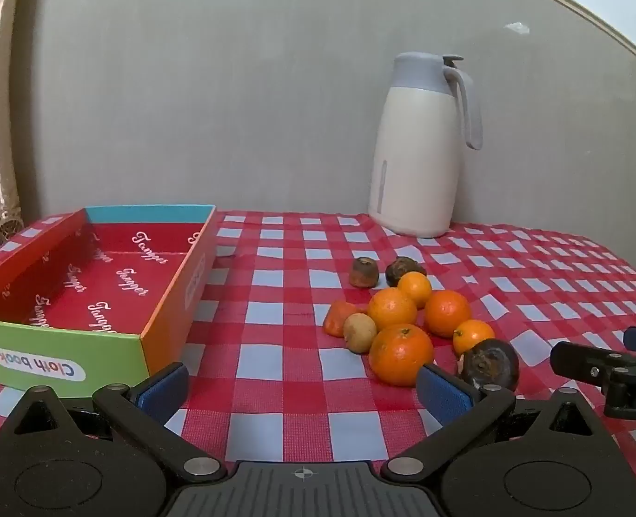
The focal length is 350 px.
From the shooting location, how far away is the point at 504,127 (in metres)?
0.561

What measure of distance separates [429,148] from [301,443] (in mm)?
396

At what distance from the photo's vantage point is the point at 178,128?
1.711 feet

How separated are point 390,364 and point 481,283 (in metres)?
0.216

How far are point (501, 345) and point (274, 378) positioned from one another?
0.504 feet

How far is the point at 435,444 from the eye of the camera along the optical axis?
6.5 centimetres

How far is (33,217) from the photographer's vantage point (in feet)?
1.759

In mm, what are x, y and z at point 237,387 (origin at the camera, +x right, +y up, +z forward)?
(-50, -80, 202)

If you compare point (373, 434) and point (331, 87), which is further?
point (331, 87)

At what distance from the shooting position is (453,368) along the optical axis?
0.230 meters

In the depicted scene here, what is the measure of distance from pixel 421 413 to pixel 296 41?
21.39 inches

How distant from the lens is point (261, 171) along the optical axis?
1.856 ft

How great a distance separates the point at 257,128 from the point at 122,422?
0.536 metres

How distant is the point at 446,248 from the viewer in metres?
0.451

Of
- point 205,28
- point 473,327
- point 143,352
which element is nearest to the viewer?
point 143,352

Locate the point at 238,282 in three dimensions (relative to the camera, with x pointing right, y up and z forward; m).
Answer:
(-0.076, -0.023, 0.326)

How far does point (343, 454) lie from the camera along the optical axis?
0.525 ft

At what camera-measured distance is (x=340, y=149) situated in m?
0.562

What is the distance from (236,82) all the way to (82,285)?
39.3 centimetres

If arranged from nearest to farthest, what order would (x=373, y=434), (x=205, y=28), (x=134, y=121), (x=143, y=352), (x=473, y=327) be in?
(x=143, y=352) < (x=373, y=434) < (x=473, y=327) < (x=205, y=28) < (x=134, y=121)

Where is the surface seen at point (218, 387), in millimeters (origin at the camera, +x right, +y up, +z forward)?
(-61, -80, 198)

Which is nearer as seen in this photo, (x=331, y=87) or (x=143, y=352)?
(x=143, y=352)
